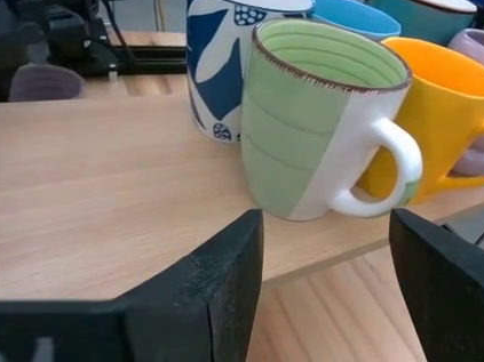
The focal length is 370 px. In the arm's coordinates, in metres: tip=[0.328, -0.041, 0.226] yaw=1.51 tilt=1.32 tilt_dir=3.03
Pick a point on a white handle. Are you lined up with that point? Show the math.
White handle: pixel (391, 137)
Spot straight below the gripper: below the picture
Error right in the picture: about 0.038 m
Error up in the picture: about 0.075 m
Picture right, in the arm's axes = (cos(yaw), sin(yaw)) = (cos(1.51), sin(1.51)) = (0.061, 0.998)
Picture up, in the arm's axes = (-sin(yaw), cos(yaw)) = (-0.998, 0.061)
Move = error right * picture right + error up * picture up = 0.038 * (0.061, 0.998) + 0.075 * (-0.998, 0.061) = (-0.073, 0.042) m
New position = tip + move = (0.328, -0.041) + (-0.073, 0.042) = (0.255, 0.001) m
Distance to move = sqrt((-0.073)^2 + 0.042^2) = 0.084 m
Lined up (within 0.02 m)? 0.084 >= 0.02, so no
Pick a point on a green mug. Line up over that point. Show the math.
Green mug: pixel (327, 80)
Spot straight below the gripper: below the picture
Error right in the picture: about 0.001 m
Error up in the picture: about 0.077 m
Picture right, in the arm's axes = (cos(yaw), sin(yaw)) = (cos(1.51), sin(1.51)) = (0.061, 0.998)
Picture up, in the arm's axes = (-sin(yaw), cos(yaw)) = (-0.998, 0.061)
Move = error right * picture right + error up * picture up = 0.001 * (0.061, 0.998) + 0.077 * (-0.998, 0.061) = (-0.077, 0.006) m
New position = tip + move = (0.328, -0.041) + (-0.077, 0.006) = (0.251, -0.035) m
Distance to move = sqrt((-0.077)^2 + 0.006^2) = 0.077 m
Already lined up (within 0.02 m)? 0.077 >= 0.02, so no
